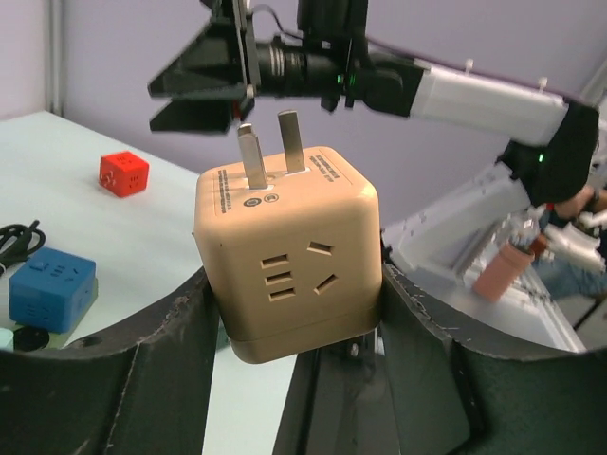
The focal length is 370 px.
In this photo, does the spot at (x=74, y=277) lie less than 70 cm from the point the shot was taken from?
yep

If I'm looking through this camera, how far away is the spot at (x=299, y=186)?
roughly 11.8 cm

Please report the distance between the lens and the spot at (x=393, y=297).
roughly 11.9 cm

